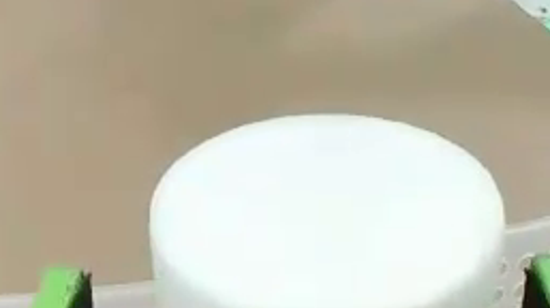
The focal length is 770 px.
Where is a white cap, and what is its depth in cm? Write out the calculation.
Pixel: (326, 247)
Endpoints: (153, 255), (499, 255)
Span in pixels = 499 − 153 = 346 px
Real span ≈ 4.7 cm
Distance from the camera = focal length × real span ÷ span in pixels = 770 × 4.7 ÷ 346 = 10.5 cm
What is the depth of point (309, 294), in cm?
9.1
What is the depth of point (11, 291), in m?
0.335
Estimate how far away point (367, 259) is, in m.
0.096
